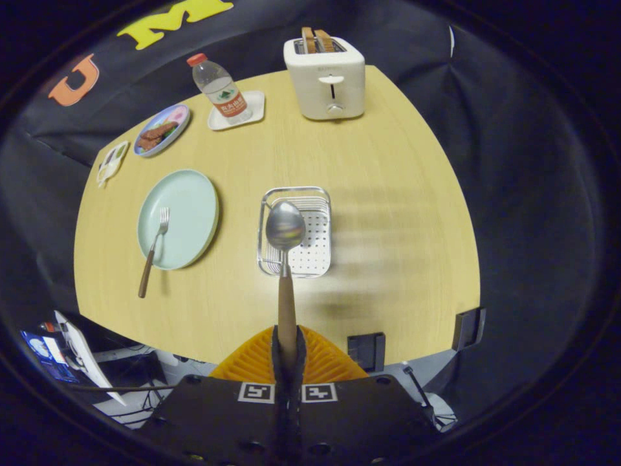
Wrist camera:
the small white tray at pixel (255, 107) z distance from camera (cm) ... 38
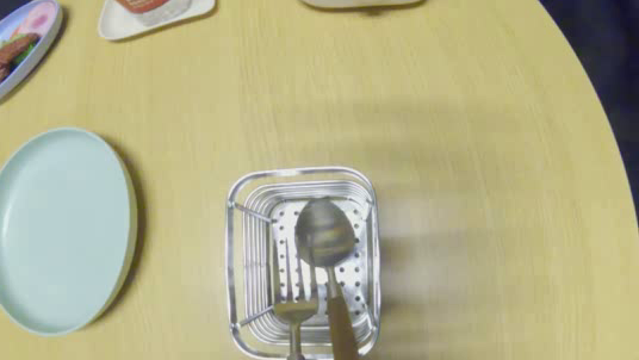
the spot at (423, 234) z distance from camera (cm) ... 27
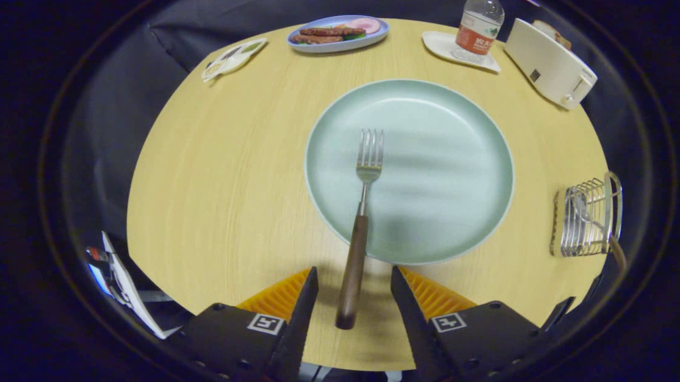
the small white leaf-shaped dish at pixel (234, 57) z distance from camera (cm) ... 30
